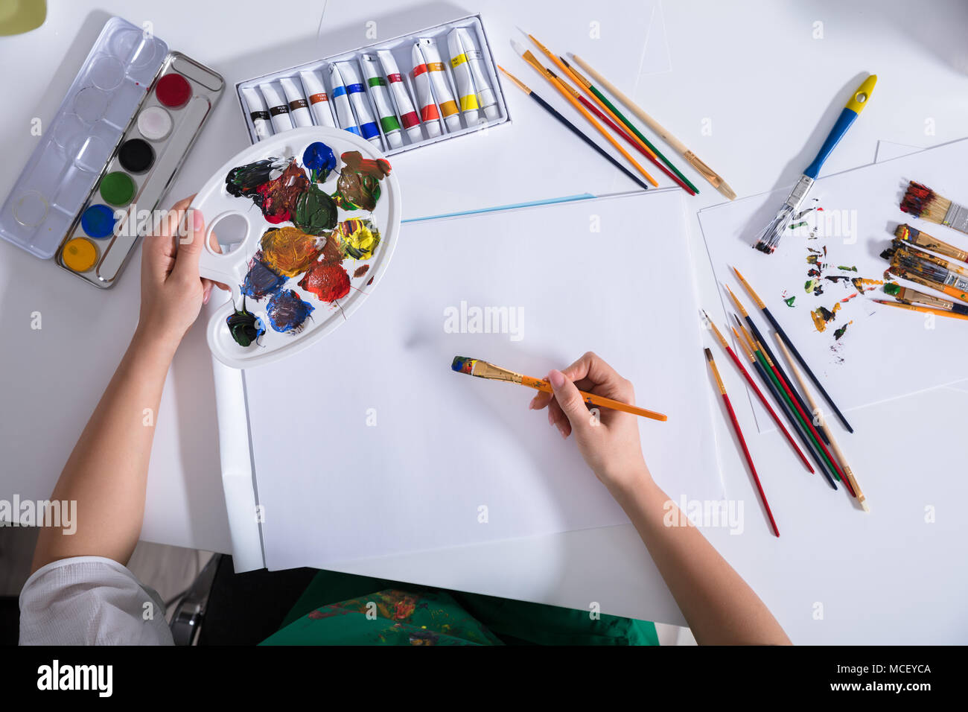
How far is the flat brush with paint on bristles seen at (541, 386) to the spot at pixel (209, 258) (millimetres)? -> 286 mm
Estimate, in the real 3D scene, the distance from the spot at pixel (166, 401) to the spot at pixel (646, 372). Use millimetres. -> 407 mm
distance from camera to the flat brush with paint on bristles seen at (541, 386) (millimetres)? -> It's 577 mm away.
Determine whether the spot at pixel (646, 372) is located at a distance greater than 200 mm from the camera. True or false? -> True.
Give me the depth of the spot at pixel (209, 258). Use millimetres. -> Its depth is about 569 mm.
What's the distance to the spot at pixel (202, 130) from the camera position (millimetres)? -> Maybe 619 mm.
